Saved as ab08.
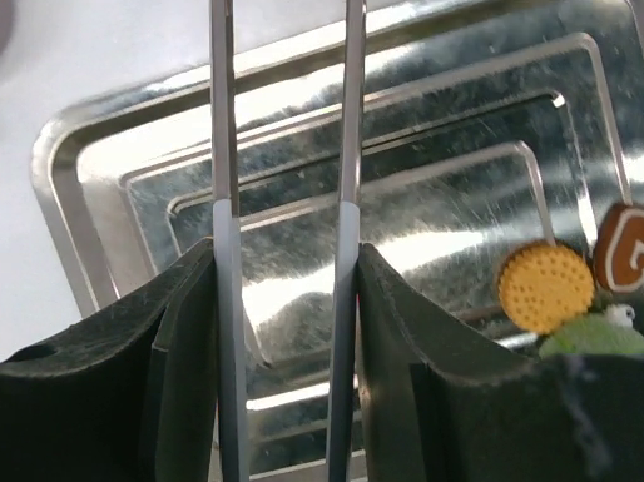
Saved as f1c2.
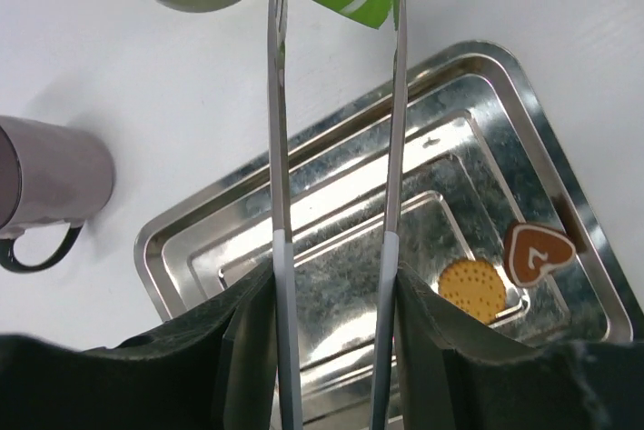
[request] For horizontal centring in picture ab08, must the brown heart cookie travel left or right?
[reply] left
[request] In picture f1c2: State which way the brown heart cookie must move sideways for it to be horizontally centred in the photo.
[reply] left
